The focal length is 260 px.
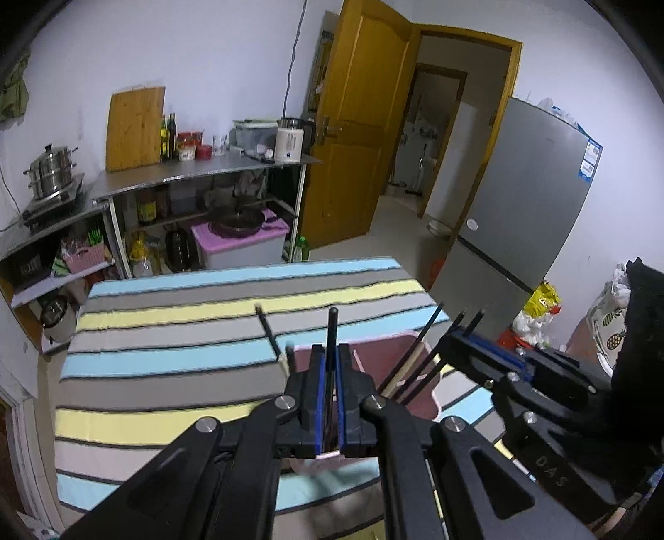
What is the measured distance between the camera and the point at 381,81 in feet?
4.18

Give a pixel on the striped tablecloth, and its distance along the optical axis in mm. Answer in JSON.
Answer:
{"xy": [165, 340], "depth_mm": 331}

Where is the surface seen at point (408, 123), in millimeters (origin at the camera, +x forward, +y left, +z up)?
(2946, -1120, 2285)

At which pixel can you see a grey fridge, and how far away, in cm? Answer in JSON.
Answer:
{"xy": [523, 216], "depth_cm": 83.4}

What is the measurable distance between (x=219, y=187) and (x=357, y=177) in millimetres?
965

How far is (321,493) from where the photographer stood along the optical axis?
22.2cm

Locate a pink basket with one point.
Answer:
[398, 353]

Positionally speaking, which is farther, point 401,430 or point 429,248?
point 429,248

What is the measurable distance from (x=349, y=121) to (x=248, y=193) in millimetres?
783

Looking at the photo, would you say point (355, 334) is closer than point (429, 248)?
Yes

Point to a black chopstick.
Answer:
(332, 327)

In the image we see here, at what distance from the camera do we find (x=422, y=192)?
11.699ft

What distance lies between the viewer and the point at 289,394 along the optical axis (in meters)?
0.09

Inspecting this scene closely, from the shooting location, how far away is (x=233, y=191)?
138.8cm

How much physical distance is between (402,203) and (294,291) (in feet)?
10.29

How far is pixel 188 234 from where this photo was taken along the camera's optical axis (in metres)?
1.35

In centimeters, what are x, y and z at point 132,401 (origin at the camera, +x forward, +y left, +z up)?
(24.0, 26.3, -15.5)

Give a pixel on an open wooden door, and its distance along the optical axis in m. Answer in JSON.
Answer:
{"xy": [356, 137], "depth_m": 1.490}

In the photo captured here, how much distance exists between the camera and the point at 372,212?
215.4 cm

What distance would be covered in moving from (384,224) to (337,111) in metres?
1.44

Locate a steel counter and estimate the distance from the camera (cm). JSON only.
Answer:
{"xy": [199, 170], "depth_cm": 94.1}

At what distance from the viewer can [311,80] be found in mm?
1328

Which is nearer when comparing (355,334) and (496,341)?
(355,334)
